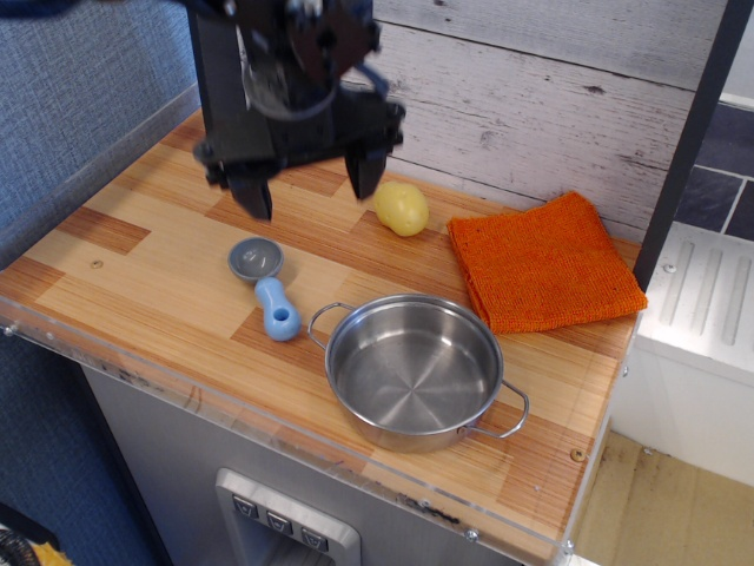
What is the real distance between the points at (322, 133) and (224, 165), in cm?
5.3
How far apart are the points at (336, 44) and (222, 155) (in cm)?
9.5
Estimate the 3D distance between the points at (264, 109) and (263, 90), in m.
0.009
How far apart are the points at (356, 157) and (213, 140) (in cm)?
7.0
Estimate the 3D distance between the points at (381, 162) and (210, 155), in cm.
8.3
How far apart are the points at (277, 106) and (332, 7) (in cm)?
5.7
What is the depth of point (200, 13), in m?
0.204
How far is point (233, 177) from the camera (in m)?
0.347
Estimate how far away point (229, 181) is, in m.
0.346
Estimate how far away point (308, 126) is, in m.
0.317
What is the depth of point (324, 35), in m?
0.269
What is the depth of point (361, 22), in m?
0.266
